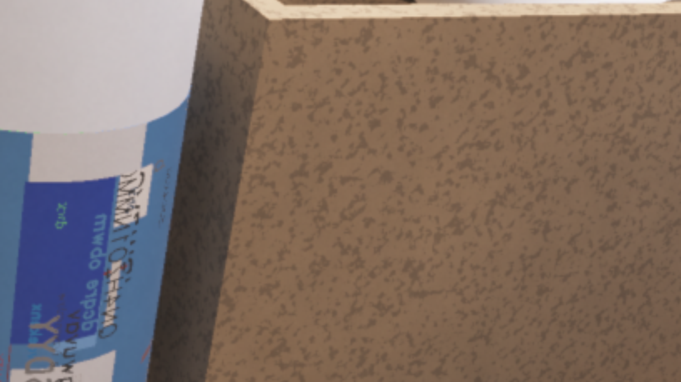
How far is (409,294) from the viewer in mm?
347

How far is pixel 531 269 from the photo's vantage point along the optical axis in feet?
1.203

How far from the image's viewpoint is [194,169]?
32.1cm

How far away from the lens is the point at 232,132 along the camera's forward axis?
0.301 meters

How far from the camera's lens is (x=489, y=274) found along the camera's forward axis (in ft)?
1.178
